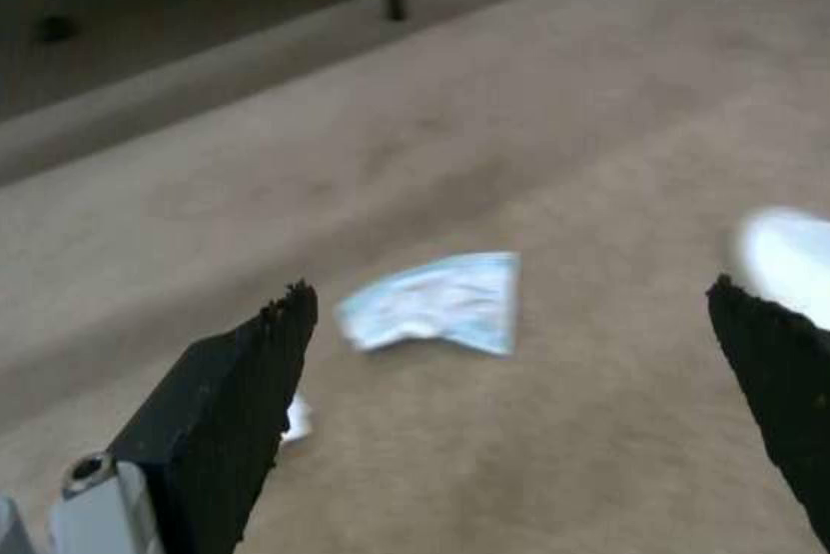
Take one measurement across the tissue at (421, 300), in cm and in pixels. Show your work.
Actual size ≈ 16.0 cm
Edge pixels: (344, 298), (518, 304)
Size in the image = √((518 − 344)² + (304 − 298)²) = 174 px
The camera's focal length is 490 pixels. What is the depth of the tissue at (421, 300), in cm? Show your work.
Distance = focal length × actual size ÷ size in the image = 490 × 16.0 ÷ 174 = 45.1 cm
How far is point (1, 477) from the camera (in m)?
0.40
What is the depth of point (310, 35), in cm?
74.8
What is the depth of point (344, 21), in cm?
76.0
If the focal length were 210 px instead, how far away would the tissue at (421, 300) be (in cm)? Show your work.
Distance = focal length × actual size ÷ size in the image = 210 × 16.0 ÷ 174 = 19.3 cm
